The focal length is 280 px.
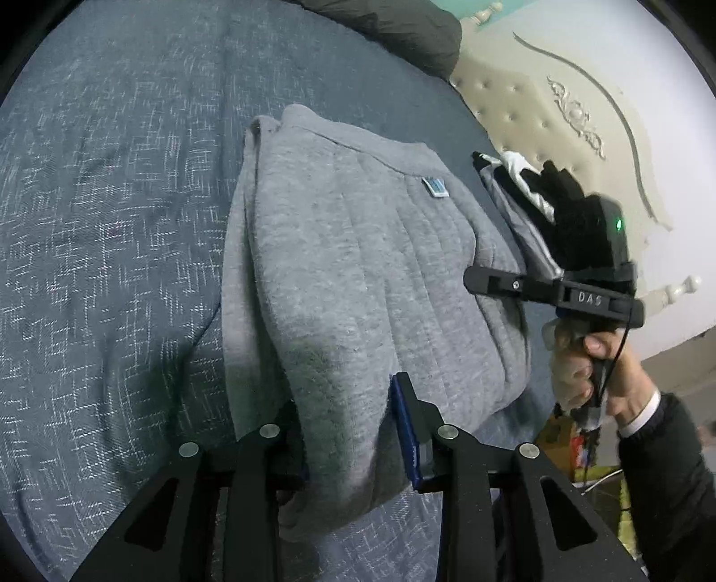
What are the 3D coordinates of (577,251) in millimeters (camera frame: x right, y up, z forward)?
(200, 49, 189)

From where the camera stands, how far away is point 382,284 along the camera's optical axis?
148mm

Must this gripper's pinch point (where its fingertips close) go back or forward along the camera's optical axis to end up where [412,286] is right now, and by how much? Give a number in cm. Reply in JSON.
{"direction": "forward", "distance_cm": 3.5}

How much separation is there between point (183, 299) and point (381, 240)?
117mm

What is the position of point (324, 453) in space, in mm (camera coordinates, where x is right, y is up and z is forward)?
(-12, -54, 90)

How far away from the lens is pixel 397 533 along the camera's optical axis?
155 millimetres

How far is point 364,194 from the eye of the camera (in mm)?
167

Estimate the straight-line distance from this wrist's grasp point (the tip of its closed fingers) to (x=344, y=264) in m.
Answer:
0.06

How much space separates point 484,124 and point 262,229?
3.655 feet

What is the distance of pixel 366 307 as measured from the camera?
0.13 metres

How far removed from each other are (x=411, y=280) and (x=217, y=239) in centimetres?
12.1

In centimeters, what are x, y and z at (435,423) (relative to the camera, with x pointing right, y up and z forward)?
(2.9, -4.4, 9.4)

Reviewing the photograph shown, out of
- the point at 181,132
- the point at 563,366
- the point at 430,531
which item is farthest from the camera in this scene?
the point at 563,366

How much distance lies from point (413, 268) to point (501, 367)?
11.0 centimetres

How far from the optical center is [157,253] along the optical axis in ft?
0.40

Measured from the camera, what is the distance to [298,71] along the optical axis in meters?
0.28

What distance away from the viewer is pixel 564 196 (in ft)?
1.38

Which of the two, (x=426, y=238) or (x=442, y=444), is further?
(x=426, y=238)

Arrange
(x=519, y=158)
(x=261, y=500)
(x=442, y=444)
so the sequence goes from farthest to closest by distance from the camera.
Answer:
1. (x=519, y=158)
2. (x=442, y=444)
3. (x=261, y=500)

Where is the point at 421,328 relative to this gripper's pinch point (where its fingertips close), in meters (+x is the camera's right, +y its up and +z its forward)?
(0.038, 0.021, 0.028)

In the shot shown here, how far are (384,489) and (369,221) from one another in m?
0.15

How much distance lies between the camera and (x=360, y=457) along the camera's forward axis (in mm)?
97

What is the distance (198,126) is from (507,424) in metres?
0.45

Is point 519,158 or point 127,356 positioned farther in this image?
point 519,158

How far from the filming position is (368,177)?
17.7cm

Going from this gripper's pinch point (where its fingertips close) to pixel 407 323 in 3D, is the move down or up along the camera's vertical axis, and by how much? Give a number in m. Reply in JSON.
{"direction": "up", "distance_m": 0.025}

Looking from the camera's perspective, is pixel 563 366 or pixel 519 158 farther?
pixel 519 158
